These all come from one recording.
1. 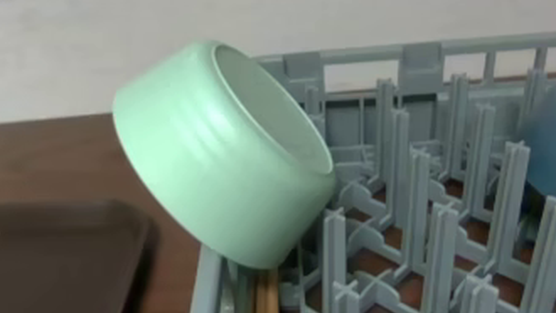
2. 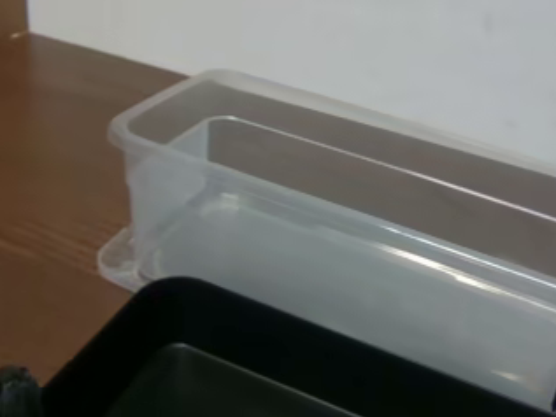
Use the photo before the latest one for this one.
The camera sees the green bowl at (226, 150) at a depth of 21.0 centimetres.
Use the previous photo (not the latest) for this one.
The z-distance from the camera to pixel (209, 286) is 20.7 centimetres.
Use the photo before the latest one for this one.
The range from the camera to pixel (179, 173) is 21.1 centimetres.
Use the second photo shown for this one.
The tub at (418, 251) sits 26.0 centimetres from the camera.
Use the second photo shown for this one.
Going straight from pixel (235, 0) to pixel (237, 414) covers 45.7 centimetres.
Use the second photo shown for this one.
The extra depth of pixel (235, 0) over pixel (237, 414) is 32.3 centimetres.
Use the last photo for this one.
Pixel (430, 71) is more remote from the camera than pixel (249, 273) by 26.4 centimetres.
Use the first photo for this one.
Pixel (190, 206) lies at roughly 21.3 centimetres from the camera.
